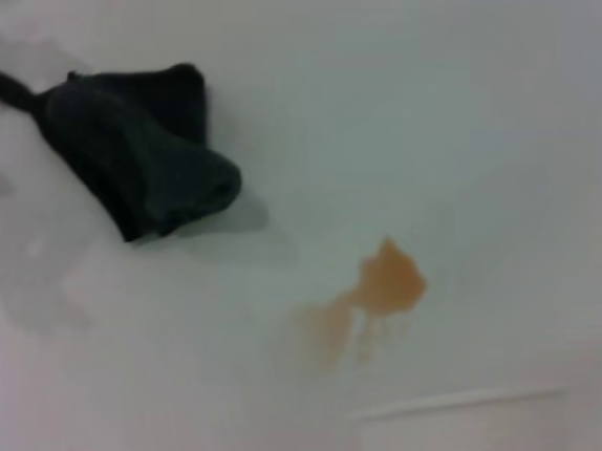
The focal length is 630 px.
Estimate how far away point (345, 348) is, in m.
0.278
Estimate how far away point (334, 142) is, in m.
0.337
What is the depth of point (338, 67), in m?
0.365
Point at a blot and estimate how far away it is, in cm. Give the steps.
Pixel: (390, 287)
Edge pixels: (312, 352), (417, 267)
Span in the image = √((417 − 312)² + (352 − 267)²) = 135 px
Actual span ≈ 6.3 cm
Depth = focal length × actual span / span in the image = 630 × 6.3 / 135 = 29.4 cm
